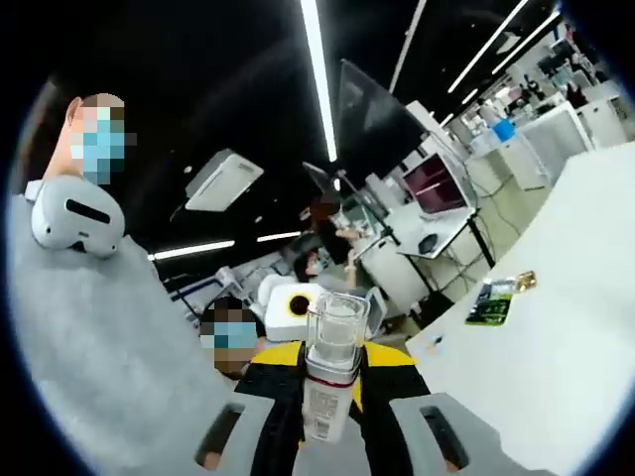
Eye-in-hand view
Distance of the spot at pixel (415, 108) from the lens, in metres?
3.659 m
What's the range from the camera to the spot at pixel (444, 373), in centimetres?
32.2 cm
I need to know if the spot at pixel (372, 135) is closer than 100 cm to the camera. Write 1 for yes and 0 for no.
1
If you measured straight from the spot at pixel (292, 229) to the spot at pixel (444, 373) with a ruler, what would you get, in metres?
5.118 m
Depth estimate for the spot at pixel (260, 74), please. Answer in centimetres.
145.0 cm
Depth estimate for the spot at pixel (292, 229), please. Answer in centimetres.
524.0 cm
